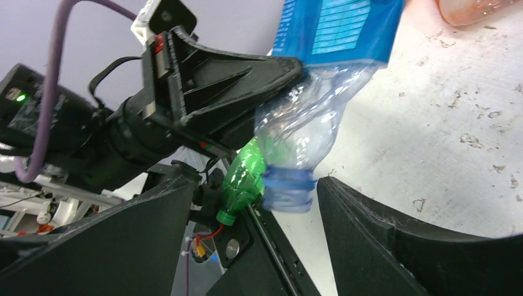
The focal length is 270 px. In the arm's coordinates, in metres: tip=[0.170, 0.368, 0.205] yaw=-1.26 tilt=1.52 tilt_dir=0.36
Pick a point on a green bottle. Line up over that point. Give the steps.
Green bottle: pixel (242, 182)
Going straight down, the gripper lands at: (261, 184)
Offset right in the image ≈ -0.181 m
Offset up in the image ≈ 0.130 m
Image right, in the arm's axes = (cos(yaw), sin(yaw)) = (cos(-1.26), sin(-1.26)) = (0.306, -0.952)
Image up, in the arm's axes = (-sin(yaw), cos(yaw)) = (0.952, 0.306)
Move = offset right * image right + offset up * image up = -0.181 * (0.306, -0.952) + 0.130 * (0.952, 0.306) = (0.068, 0.212) m
Target = tip + move = (0.170, 0.368) + (0.068, 0.212) = (0.238, 0.580) m
Length of the move = sqrt(0.068^2 + 0.212^2) = 0.223 m
Lined up before moving (within 0.02 m)? 0.223 >= 0.02, so no
